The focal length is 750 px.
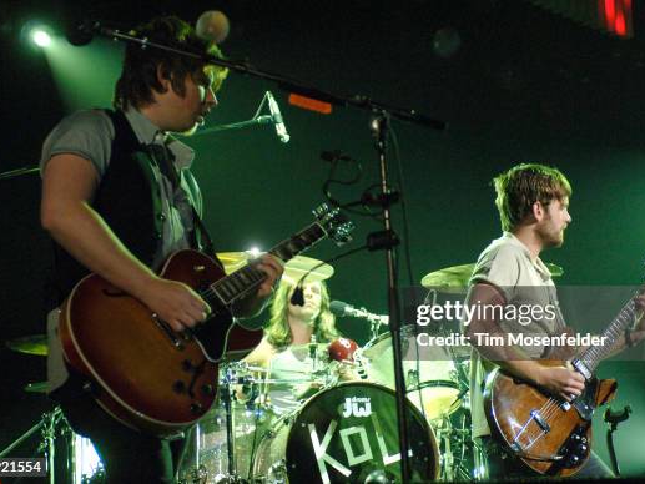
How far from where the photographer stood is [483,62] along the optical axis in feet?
25.9

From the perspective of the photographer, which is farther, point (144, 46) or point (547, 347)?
point (547, 347)

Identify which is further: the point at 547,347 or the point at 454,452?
the point at 454,452

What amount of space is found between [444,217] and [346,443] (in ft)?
11.5

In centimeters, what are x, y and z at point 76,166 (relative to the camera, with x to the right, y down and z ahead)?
(-80, -25, 248)

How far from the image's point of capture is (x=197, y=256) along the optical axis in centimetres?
278

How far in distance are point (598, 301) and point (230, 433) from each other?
4245mm

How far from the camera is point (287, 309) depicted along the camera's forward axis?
24.1 feet

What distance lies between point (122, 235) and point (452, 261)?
19.8 ft

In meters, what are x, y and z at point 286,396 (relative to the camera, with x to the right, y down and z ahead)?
(-0.31, 1.32, 6.45)

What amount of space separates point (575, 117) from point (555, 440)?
5193 millimetres

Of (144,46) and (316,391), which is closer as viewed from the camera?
(144,46)

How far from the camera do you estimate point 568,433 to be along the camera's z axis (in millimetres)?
3650

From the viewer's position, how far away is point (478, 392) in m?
3.71

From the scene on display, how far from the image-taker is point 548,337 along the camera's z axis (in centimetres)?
375

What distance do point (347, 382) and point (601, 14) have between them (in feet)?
12.5

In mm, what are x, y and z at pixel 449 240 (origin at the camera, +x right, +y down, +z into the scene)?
(1388, -20, 8208)

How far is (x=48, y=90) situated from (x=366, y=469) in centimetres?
450

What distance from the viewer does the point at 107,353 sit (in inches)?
91.9

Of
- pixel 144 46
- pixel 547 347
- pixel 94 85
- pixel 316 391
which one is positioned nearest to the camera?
pixel 144 46

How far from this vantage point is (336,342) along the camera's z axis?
5718 mm

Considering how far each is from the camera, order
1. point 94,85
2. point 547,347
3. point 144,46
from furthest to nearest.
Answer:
1. point 94,85
2. point 547,347
3. point 144,46

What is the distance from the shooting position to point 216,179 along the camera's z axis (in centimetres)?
784
